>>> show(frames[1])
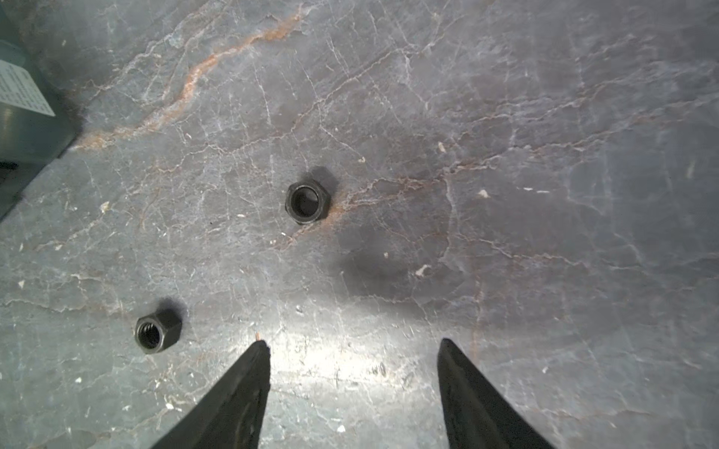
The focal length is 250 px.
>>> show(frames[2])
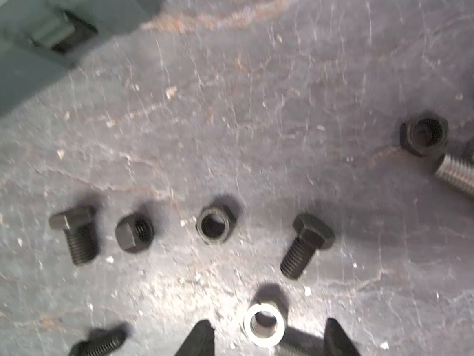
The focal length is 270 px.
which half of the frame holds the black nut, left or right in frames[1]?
Left.
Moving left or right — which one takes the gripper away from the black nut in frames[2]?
Left.
